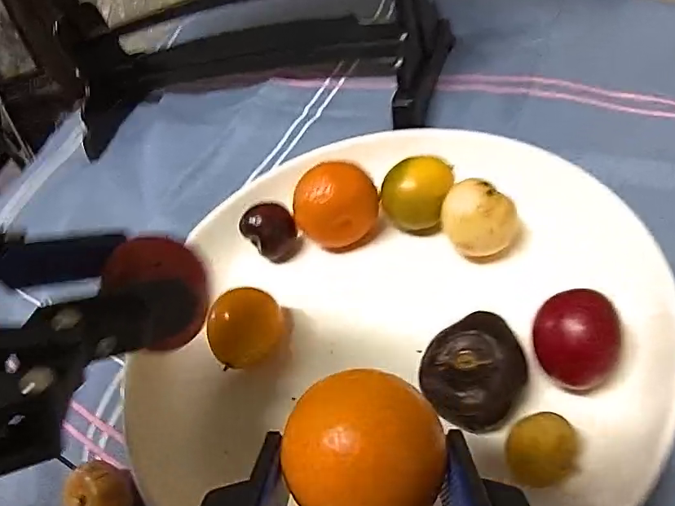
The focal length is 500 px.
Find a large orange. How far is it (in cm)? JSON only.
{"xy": [363, 451], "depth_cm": 9.5}
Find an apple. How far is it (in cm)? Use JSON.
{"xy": [159, 257], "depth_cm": 15.7}
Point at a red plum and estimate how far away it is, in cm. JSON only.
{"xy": [575, 337], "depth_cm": 17.7}
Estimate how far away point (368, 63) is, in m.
0.397
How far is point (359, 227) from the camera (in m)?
0.258
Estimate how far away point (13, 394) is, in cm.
7.8
